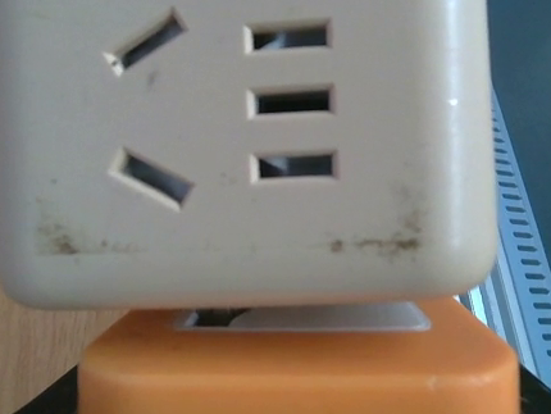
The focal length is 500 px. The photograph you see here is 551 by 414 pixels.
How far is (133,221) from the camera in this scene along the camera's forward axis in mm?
50

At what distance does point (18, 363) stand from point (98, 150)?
235 millimetres

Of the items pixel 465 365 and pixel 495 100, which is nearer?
pixel 465 365

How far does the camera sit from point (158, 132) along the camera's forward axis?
0.050 metres

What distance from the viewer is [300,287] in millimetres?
50

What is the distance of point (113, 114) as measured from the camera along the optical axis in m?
0.051

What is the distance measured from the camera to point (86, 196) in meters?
0.051

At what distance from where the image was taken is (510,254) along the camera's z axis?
373 millimetres

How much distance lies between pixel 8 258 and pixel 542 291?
392mm

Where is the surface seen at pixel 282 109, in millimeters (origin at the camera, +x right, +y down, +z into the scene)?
(1, -10, 51)

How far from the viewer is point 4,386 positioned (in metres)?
0.242

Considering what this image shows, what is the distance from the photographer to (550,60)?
506 mm

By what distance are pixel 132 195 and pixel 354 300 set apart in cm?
2.4

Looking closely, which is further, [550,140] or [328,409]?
[550,140]

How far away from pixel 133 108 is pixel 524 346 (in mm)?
362

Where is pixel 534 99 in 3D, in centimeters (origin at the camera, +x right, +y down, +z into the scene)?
(25.2, -10.4, 46.7)

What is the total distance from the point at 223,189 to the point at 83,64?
0.019 metres

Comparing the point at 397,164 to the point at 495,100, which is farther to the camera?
the point at 495,100

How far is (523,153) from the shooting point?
1.402ft

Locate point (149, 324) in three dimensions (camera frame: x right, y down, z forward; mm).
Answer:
(-15, 14, 62)
